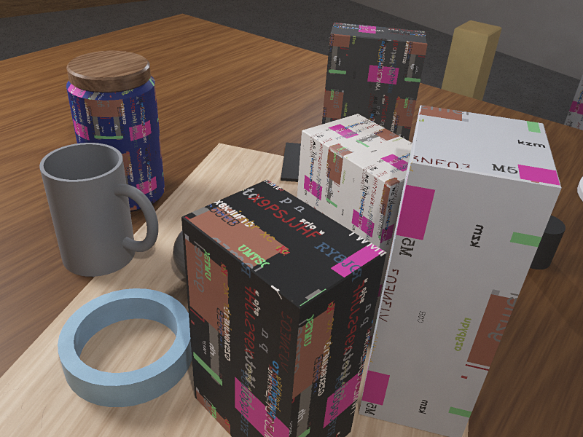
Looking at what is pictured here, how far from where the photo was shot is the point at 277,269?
0.28 meters

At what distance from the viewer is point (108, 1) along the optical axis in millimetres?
3665

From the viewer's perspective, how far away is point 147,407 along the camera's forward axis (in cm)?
39.3

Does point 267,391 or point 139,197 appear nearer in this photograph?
point 267,391

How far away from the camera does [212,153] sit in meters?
0.70

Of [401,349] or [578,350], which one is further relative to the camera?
[578,350]

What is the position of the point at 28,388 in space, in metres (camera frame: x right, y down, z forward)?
(-0.192, 0.124, 0.401)

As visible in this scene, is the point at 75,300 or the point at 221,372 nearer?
the point at 221,372

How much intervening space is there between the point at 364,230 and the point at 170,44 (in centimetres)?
77.0

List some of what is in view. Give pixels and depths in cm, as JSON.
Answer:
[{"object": "jar", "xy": [119, 113], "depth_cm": 51.8}]

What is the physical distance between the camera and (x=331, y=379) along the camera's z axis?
0.32 meters

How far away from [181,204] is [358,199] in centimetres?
26.9

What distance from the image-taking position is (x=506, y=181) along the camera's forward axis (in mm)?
270

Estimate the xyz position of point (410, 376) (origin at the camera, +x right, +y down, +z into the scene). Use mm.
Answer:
(79, 105, 363)

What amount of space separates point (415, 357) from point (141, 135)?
1.127 ft

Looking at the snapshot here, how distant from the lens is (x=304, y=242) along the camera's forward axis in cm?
29.4

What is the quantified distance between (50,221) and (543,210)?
477mm

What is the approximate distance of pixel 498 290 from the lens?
307 millimetres
